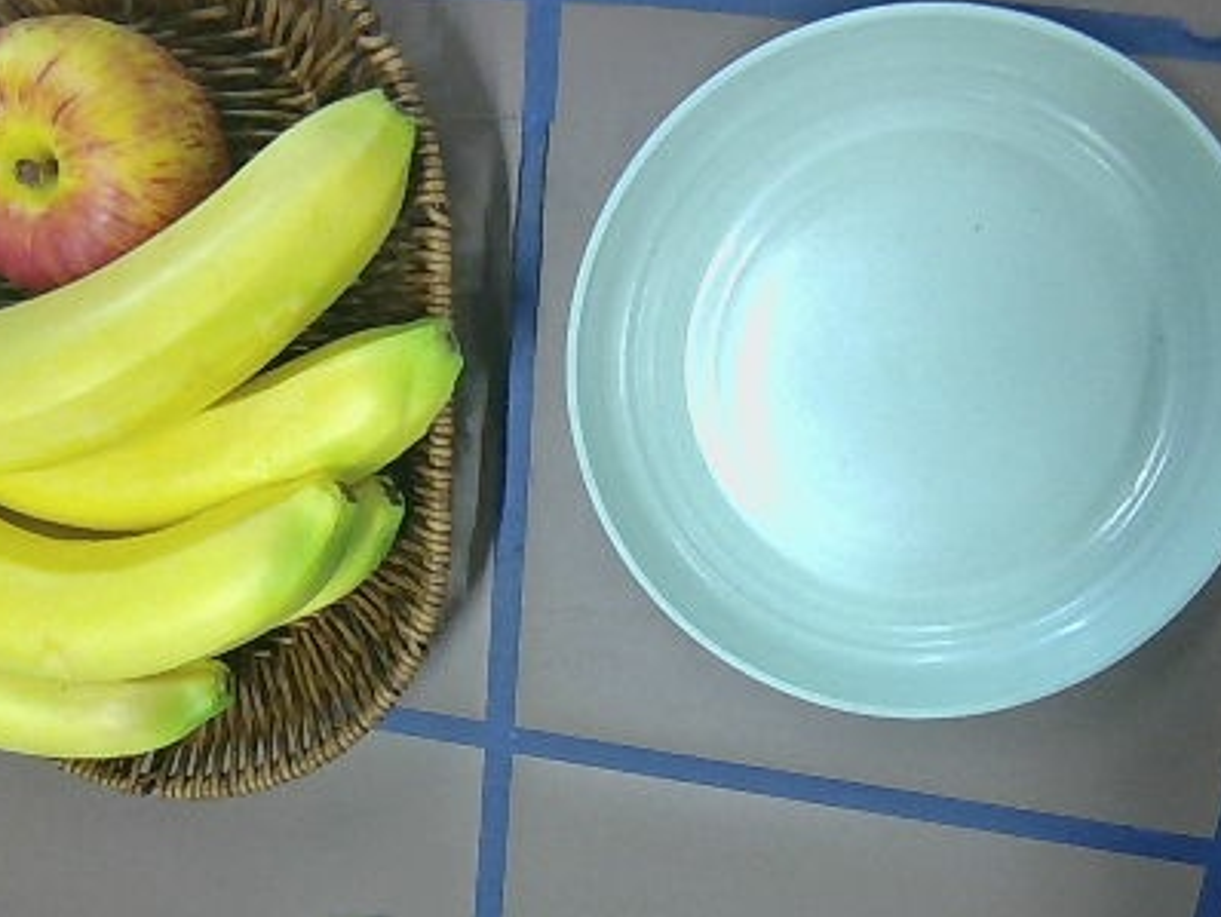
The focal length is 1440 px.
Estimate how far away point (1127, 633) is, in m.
0.409
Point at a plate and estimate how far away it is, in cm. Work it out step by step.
Position in the image: (931, 326)
Edges: (928, 4), (928, 716)
Size in pixels = 716 - 4 = 712 px
Actual size: about 19.6 cm
Distance = focal length * actual size / size in pixels = 1440 * 19.6 / 712 = 39.6 cm
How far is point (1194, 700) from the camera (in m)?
0.437
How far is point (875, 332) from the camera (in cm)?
41.0
